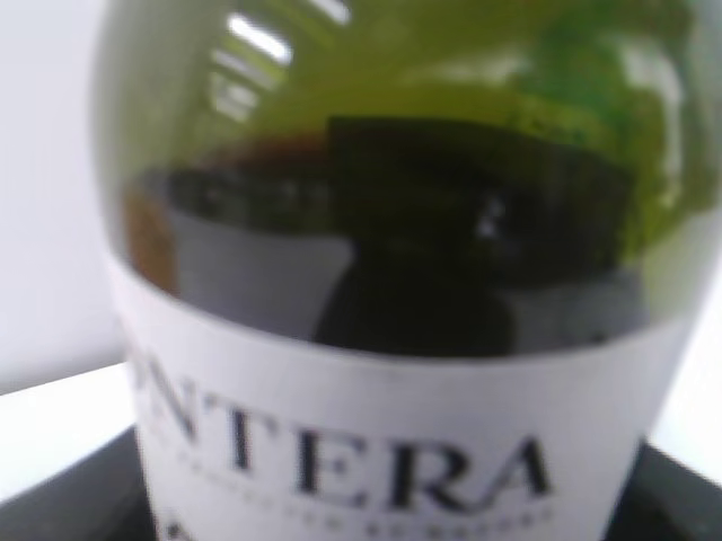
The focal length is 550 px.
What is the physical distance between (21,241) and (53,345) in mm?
56

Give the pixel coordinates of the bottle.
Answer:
(384, 373)

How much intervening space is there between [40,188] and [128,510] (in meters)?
0.203

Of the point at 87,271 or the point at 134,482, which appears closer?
the point at 134,482

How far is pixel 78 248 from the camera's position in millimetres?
251

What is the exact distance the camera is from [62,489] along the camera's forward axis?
0.233 ft

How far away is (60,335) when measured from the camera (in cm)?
26.5

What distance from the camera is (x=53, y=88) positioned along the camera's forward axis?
0.707 feet

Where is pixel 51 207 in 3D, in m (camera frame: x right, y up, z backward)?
(-0.133, 0.020, -0.237)

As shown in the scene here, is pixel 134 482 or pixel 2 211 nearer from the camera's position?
pixel 134 482

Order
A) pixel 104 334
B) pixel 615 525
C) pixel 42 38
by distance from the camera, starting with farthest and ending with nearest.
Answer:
pixel 104 334
pixel 42 38
pixel 615 525

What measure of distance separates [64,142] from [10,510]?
19.5 cm

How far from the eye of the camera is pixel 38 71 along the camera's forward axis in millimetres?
210

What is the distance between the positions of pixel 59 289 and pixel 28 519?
21.7cm

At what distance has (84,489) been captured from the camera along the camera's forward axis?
7.1cm

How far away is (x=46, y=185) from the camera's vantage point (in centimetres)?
23.2

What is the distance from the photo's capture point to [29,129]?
219mm

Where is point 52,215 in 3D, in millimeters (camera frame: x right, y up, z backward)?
(-133, 17, -239)
